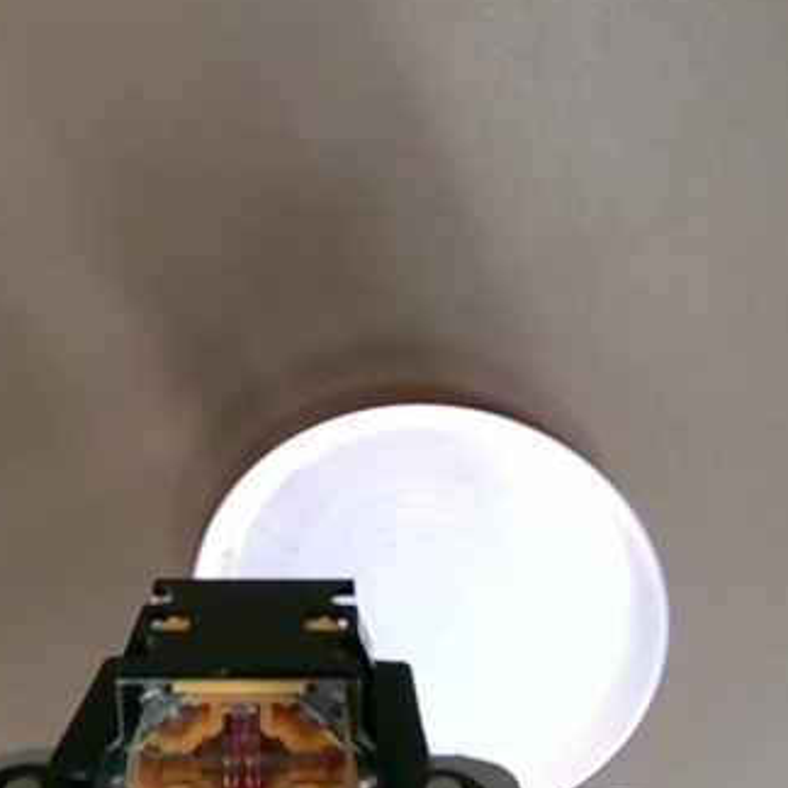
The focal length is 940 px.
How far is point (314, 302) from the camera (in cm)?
35.5
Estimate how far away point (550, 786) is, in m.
0.383
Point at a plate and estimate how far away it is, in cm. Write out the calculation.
Pixel: (477, 577)
Endpoints: (287, 442), (648, 705)
Size in pixels = √((648 - 287)² + (705 - 442)²) = 447 px
Actual size ≈ 17.4 cm
Depth = focal length × actual size / size in pixels = 940 × 17.4 / 447 = 36.6 cm
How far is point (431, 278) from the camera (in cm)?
34.7
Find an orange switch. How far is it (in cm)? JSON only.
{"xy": [241, 743], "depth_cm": 12.9}
